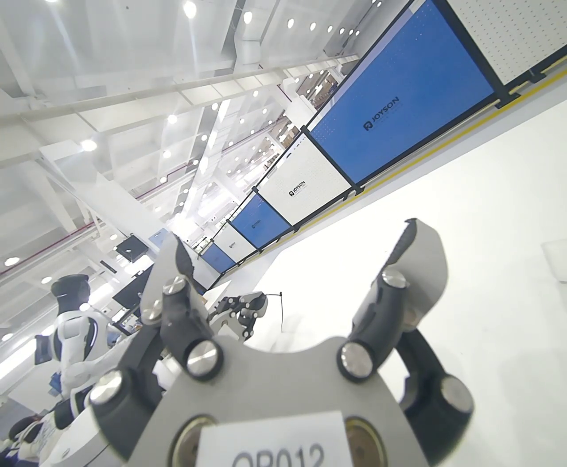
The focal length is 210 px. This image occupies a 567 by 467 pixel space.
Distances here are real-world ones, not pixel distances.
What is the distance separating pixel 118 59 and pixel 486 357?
6621 millimetres

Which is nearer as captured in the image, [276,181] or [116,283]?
[276,181]

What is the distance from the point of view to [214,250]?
4.876 metres

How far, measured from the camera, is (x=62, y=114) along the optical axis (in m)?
3.880

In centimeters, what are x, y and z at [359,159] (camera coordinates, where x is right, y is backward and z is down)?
(82.8, -227.8, -72.6)

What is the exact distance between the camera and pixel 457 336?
18.6 centimetres

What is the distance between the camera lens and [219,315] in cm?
34.2

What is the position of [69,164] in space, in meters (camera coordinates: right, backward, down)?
(-4.524, -4.075, -1.217)

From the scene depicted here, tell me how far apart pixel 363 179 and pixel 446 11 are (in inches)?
55.22

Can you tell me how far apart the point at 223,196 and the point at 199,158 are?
1.564 meters

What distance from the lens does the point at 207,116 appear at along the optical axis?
20.915ft

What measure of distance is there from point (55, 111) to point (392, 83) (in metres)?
5.925

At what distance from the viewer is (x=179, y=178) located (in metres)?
6.828

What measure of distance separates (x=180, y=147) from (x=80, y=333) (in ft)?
20.947

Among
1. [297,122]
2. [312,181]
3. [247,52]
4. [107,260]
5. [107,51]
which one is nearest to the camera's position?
[312,181]

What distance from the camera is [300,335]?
14.03 inches

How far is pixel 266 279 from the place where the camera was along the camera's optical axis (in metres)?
0.732

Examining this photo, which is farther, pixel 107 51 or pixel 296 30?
pixel 296 30

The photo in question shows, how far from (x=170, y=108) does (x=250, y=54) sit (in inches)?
133.17

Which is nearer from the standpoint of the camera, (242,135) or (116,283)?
(116,283)

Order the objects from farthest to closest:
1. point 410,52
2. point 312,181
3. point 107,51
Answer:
point 107,51
point 312,181
point 410,52

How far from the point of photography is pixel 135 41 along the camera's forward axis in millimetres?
4191

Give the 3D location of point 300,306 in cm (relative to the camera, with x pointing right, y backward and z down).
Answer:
(3.0, -42.9, 17.9)
